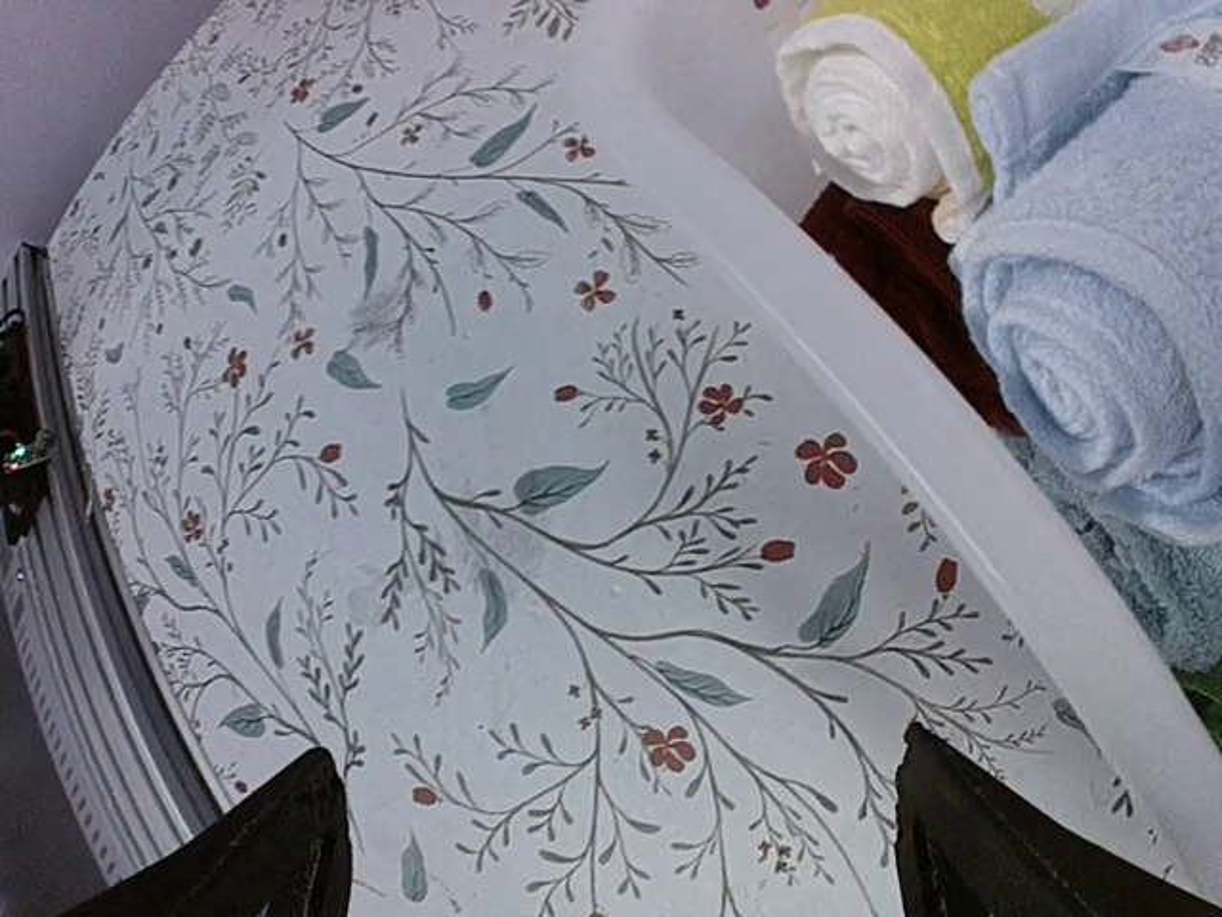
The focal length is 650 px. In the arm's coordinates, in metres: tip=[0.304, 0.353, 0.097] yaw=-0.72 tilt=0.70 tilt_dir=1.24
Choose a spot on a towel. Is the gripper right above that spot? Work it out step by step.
Towel: pixel (1089, 268)
Where the gripper would land: (717, 693)
Error right in the image ~ 0.074 m
Error up in the image ~ 0.069 m
Image right, in the arm's axes = (cos(yaw), sin(yaw)) = (cos(-0.72), sin(-0.72)) = (0.752, -0.659)
Image up, in the arm's axes = (-sin(yaw), cos(yaw)) = (0.659, 0.752)
Move = error right * image right + error up * image up = 0.074 * (0.752, -0.659) + 0.069 * (0.659, 0.752) = (0.101, 0.003) m
Goal = tip + move = (0.304, 0.353) + (0.101, 0.003) = (0.405, 0.356) m
Distance to move = sqrt(0.101**2 + 0.003**2) = 0.101 m
Lined up (within 0.02 m)? 0.101 >= 0.02, so no
